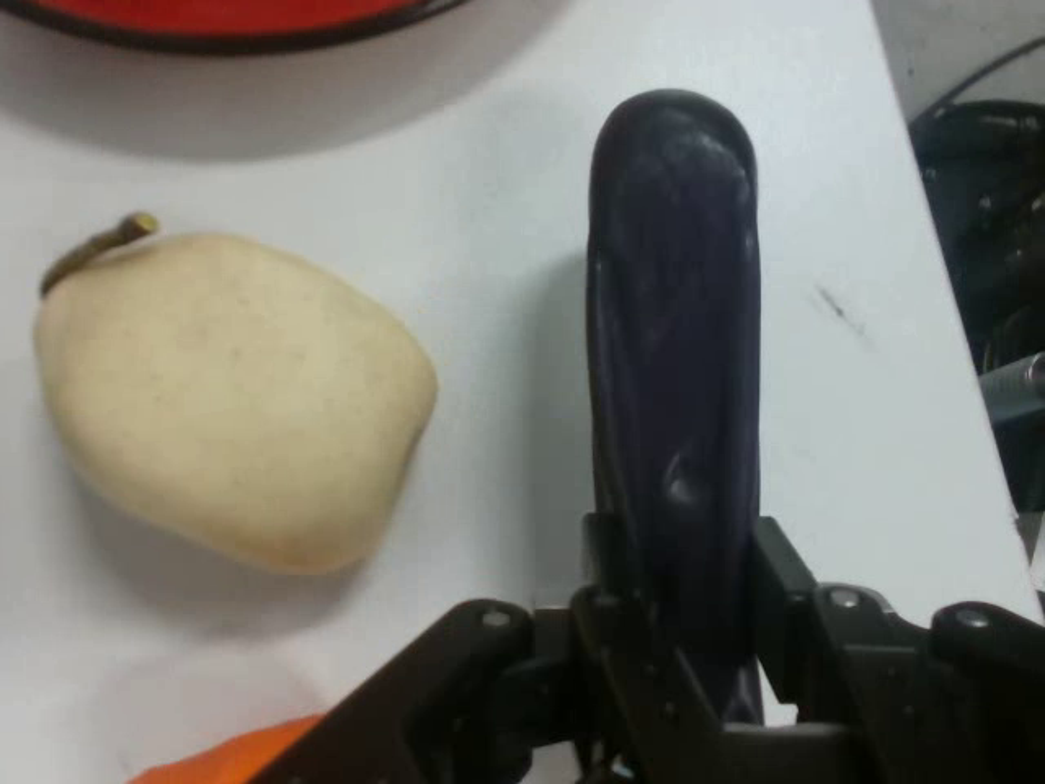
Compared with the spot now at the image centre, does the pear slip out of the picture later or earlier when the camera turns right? earlier
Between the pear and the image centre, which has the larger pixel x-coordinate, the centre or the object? the centre
